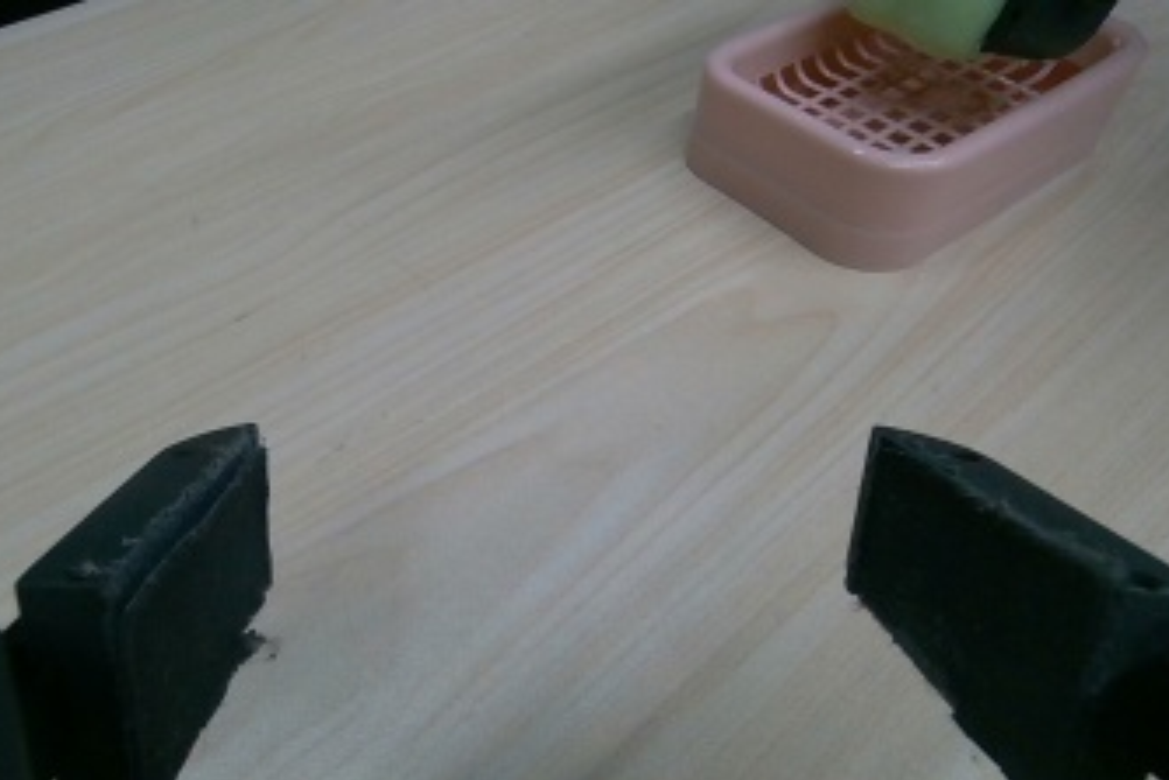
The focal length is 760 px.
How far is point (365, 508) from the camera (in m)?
0.179
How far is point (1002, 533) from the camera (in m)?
0.074
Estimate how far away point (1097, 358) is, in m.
0.194
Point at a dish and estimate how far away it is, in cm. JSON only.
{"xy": [887, 194], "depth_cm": 20.3}
